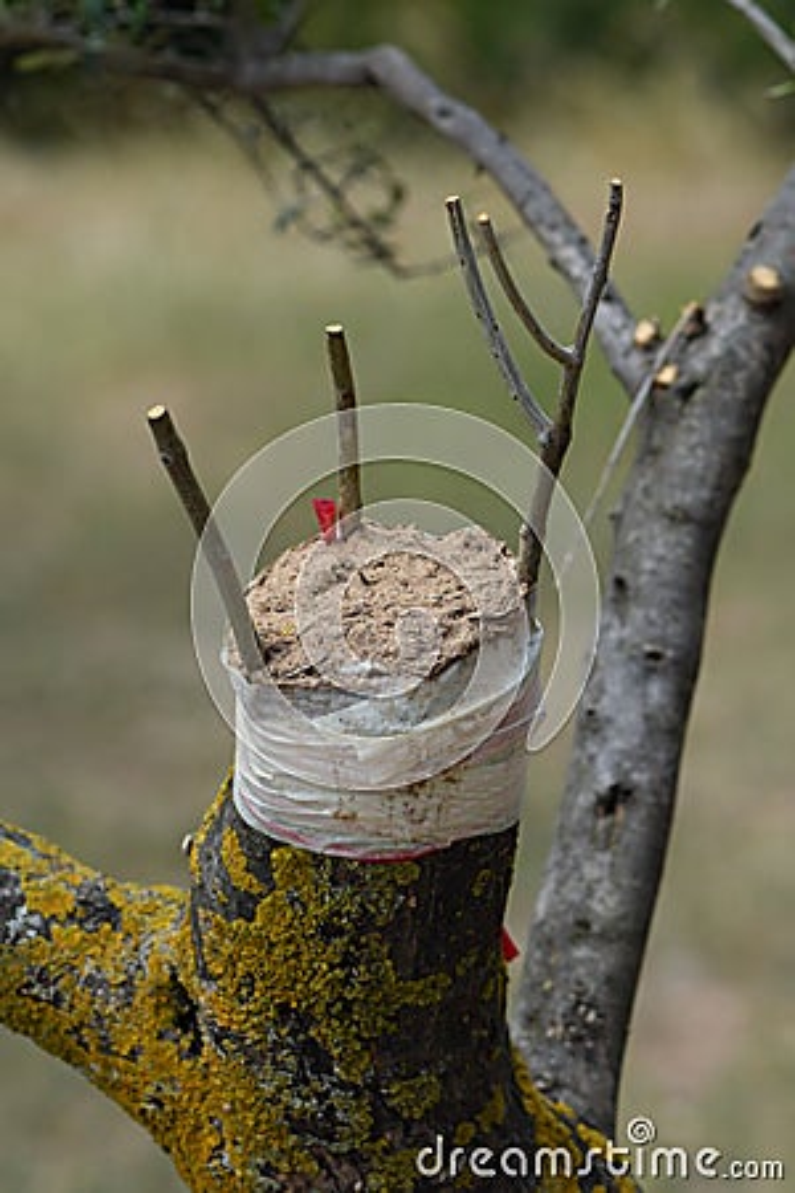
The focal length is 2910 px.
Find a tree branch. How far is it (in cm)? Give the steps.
Location: (208, 534)
Edges: (155, 406), (258, 669)
Size in the image = √((258 - 155)² + (669 - 406)²) = 282 px
Physical size ≈ 9.7 cm
Depth = focal length · physical size / size in the image = 2910 · 9.7 / 282 = 100.1 cm
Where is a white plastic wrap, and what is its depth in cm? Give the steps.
Location: (390, 756)
Edges: (234, 791), (526, 727)
Size in the image = √((526 - 234)² + (791 - 727)²) = 299 px
Physical size ≈ 10.5 cm
Depth = focal length · physical size / size in the image = 2910 · 10.5 / 299 = 102.2 cm
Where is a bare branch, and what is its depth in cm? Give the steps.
Location: (565, 404)
Edges: (528, 605), (618, 181)
Size in the image = √((618 - 528)² + (605 - 181)²) = 433 px
Physical size ≈ 15.4 cm
Depth = focal length · physical size / size in the image = 2910 · 15.4 / 433 = 103.5 cm
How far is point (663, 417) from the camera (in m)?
1.508
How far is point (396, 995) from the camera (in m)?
1.059
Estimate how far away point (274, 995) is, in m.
1.069
